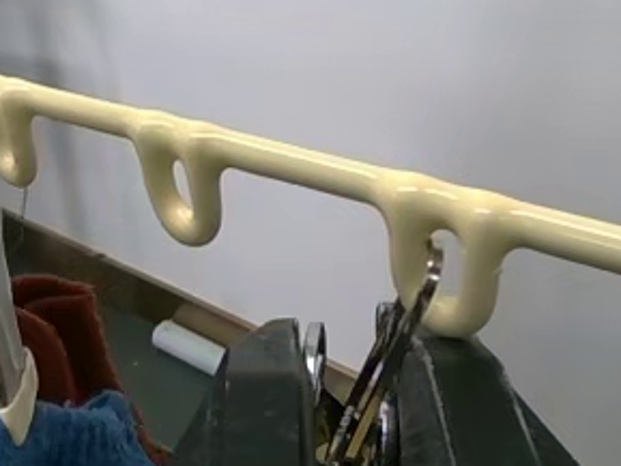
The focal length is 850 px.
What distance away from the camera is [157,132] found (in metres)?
0.112

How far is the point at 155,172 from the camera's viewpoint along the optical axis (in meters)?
0.117

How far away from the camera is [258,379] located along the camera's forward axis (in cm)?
8.1

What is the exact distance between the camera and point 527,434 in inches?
2.99

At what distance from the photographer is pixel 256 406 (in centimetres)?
7.7

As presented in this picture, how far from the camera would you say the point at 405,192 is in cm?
9.6

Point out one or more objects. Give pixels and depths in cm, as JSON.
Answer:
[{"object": "clip", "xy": [359, 421], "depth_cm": 9.7}]

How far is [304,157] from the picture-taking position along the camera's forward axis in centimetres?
10.9

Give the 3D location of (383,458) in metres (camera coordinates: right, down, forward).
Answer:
(0.008, 0.026, 0.098)

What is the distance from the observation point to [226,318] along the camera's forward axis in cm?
131.2
